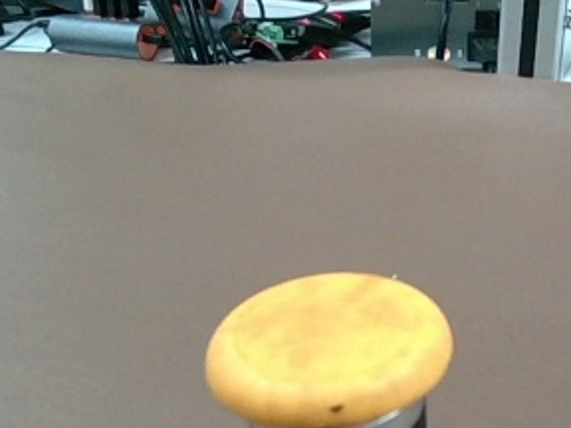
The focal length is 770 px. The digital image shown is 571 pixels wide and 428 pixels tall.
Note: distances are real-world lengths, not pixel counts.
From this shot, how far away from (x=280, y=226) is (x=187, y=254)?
0.045m

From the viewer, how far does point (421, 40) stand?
62.5cm

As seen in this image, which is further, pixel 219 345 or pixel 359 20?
pixel 359 20

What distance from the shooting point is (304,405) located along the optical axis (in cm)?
10.7

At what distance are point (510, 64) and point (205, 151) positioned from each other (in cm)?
20.8

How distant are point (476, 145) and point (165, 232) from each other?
0.190 m

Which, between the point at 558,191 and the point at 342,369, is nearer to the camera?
the point at 342,369

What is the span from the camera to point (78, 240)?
358 millimetres

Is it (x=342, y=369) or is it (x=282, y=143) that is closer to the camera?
(x=342, y=369)

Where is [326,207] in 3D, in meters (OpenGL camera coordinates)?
(0.020, 0.003, -0.376)

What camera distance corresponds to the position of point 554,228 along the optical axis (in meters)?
0.337

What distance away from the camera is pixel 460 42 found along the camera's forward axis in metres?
0.610

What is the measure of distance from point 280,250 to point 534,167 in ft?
0.520

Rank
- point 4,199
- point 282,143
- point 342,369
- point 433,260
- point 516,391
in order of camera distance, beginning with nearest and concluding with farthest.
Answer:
point 342,369
point 516,391
point 433,260
point 4,199
point 282,143

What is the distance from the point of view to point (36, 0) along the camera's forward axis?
33.58 inches

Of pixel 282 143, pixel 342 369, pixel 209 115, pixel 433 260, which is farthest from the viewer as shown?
pixel 209 115

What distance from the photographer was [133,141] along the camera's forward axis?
0.482 metres

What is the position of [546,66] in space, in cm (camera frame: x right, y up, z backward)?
(17.1, 9.7, -49.8)

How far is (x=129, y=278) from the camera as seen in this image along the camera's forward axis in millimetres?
322

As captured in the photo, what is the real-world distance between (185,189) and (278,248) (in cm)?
8.8

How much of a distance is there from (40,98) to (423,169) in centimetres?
29.8

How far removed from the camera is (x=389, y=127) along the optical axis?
0.478m

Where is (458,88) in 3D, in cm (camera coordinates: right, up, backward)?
(12.5, 9.0, -55.2)
